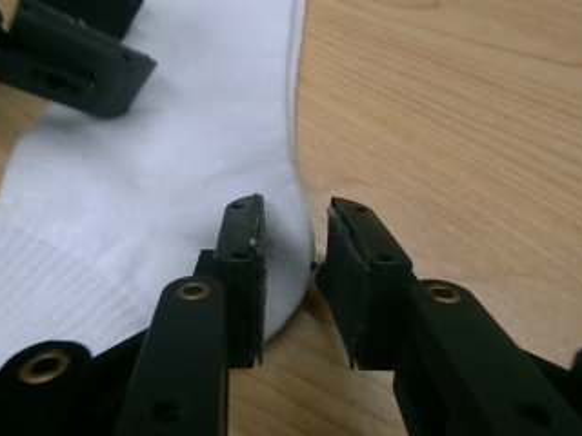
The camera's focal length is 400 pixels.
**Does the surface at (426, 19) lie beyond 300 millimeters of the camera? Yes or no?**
No

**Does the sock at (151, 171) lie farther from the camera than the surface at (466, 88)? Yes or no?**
No

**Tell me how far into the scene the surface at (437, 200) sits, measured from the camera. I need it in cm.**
12.6 centimeters

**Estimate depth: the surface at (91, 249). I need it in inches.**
4.4 inches

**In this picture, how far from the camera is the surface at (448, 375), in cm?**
5.5 centimeters

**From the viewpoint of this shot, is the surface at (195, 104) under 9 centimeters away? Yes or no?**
No

